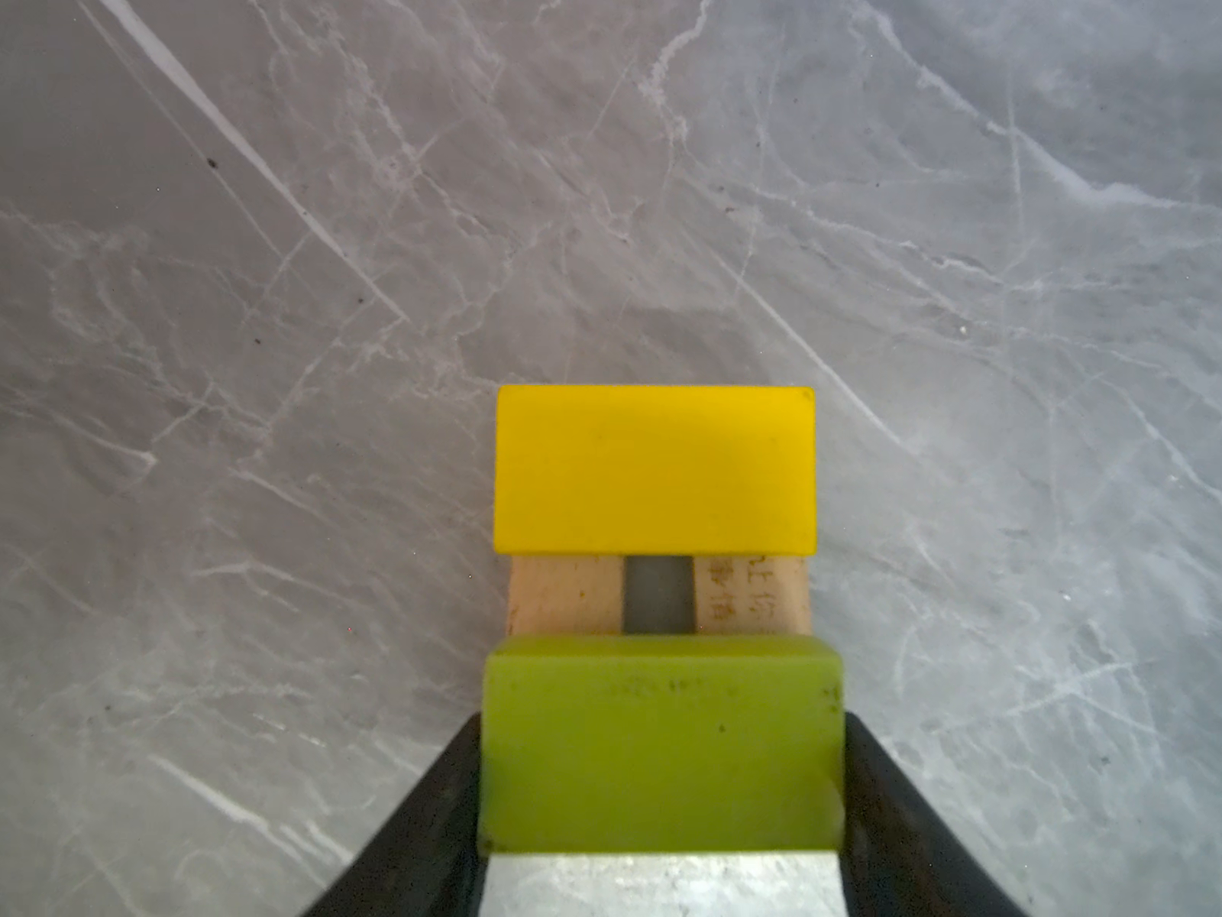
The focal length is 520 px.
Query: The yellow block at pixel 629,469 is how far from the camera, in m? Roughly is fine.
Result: 0.10 m or so.
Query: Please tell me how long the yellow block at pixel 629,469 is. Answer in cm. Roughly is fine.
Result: Maybe 6 cm.
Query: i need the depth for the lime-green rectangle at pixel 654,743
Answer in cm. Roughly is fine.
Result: Estimated at 8 cm.
